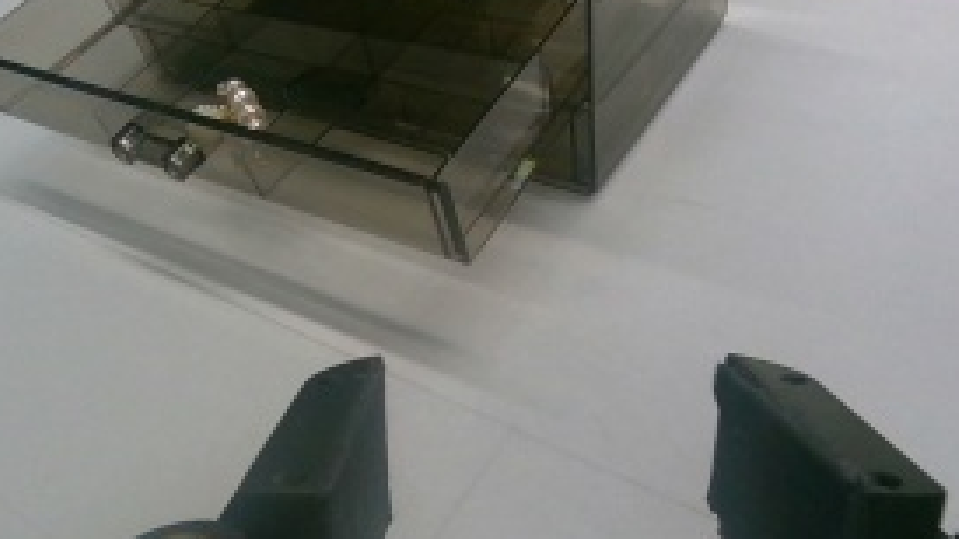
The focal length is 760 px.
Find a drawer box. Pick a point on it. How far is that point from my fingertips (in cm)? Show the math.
Where the fingertips would meet: at (544, 431), depth ≈ 11.2 cm
Drawer box: at (456, 75), depth ≈ 26.4 cm
Forward = object depth - fingertip depth = 26.4 - 11.2 = 15.2 cm
Right of the fingertips ≈ -1.8 cm
Down from the fingertips ≈ -11.3 cm
Distance = √(forward² + right² + down²) = √(15.2² + (-1.8)² + (-11.3)²) = 19.0 cm
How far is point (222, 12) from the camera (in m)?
0.300
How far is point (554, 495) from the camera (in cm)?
20.0
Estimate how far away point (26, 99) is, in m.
0.280
